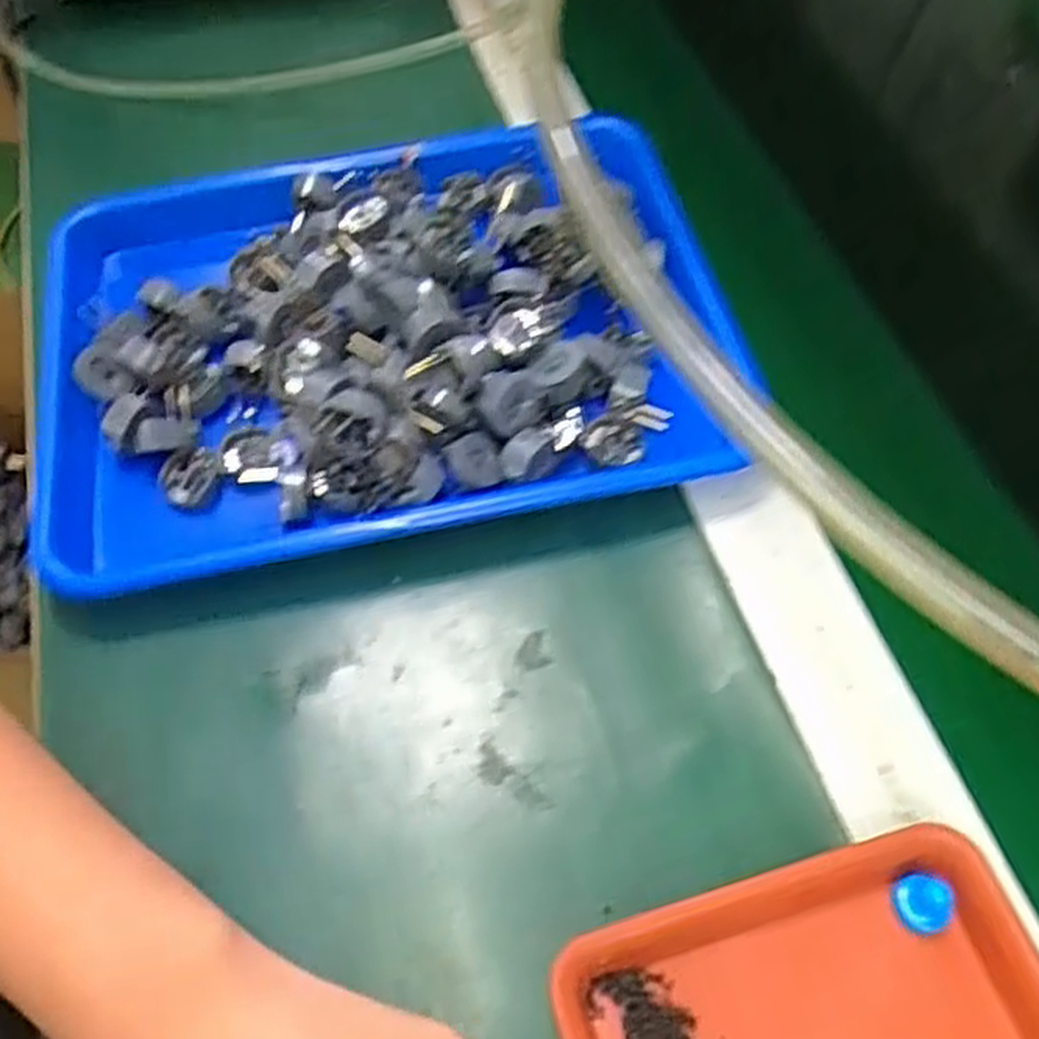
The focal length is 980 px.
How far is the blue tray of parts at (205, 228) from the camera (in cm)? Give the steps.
Endpoints: (31, 483), (746, 343)
Real size ≈ 35.7 cm
Apparent size = √((746 − 31)² + (483 − 343)²) = 729 px
Depth = focal length × real size ÷ apparent size = 980 × 35.7 ÷ 729 = 48.0 cm
